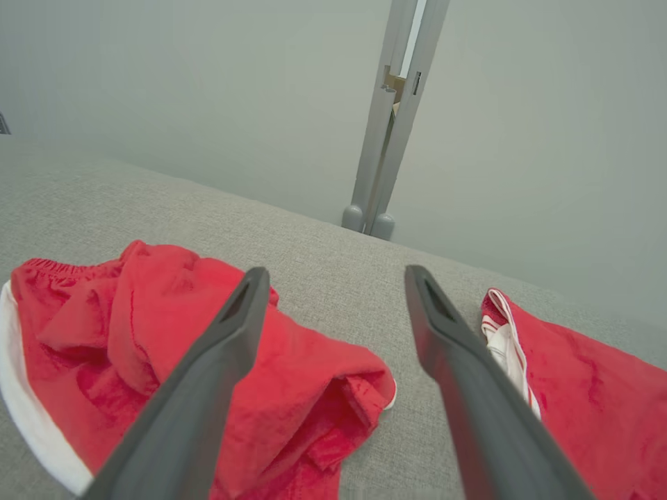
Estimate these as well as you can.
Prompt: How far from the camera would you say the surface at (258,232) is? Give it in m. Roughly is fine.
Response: The depth is 0.38 metres.

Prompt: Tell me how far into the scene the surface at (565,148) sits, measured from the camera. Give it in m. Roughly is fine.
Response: Somewhere near 0.54 metres.

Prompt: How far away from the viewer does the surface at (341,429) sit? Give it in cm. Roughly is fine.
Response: Depth: 20 centimetres.

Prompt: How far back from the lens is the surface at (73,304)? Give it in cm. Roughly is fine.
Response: Around 20 centimetres.

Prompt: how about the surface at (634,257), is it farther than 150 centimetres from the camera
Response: no

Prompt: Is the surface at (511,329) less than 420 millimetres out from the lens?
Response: yes

